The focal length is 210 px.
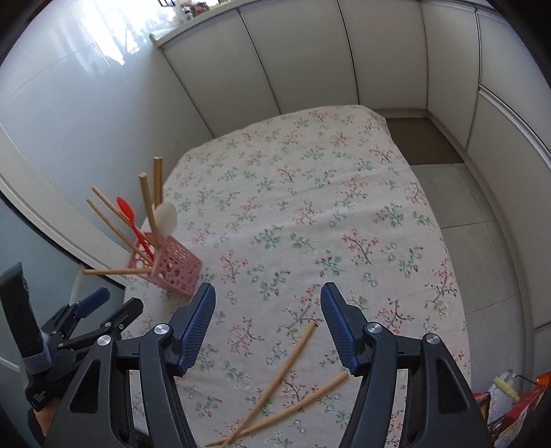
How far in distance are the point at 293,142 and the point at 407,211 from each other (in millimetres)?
303

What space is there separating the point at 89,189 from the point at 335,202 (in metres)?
0.612

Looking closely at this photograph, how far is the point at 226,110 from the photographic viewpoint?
94.1 centimetres

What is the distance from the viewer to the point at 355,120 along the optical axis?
0.445 meters

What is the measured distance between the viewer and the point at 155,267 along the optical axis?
0.256 m

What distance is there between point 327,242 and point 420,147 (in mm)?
864

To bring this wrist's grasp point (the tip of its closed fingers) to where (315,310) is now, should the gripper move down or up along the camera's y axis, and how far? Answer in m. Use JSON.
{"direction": "down", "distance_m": 0.066}

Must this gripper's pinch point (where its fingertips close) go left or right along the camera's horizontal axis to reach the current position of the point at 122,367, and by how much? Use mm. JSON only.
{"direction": "left", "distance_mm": 60}

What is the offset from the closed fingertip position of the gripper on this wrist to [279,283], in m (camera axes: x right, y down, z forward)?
(0.014, 0.037, 0.170)

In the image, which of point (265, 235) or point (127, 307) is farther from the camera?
point (265, 235)

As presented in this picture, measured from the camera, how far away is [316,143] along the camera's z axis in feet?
1.443

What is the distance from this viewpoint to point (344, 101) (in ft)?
2.755

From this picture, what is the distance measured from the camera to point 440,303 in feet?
0.657

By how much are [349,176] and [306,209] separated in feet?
0.352

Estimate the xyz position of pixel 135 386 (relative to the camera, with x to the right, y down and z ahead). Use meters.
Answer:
(-0.251, 0.289, 0.259)

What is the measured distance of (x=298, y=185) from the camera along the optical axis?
1.289ft

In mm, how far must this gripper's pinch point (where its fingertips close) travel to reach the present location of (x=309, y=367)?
170

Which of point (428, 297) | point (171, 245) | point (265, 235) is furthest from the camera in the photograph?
point (265, 235)

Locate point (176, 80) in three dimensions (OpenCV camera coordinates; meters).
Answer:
(-0.451, -0.743, 0.757)

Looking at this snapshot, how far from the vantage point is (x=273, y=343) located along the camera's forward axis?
10.04 inches

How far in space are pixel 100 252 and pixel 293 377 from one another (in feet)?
1.416

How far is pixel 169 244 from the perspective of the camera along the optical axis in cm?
28.6

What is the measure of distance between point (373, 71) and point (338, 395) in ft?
3.680

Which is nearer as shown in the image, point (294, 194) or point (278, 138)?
point (294, 194)

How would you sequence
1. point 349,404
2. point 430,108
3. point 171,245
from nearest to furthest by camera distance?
point 349,404, point 171,245, point 430,108

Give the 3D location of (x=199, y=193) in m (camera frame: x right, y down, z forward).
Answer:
(-0.165, -0.093, 0.480)

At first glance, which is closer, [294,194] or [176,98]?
[294,194]
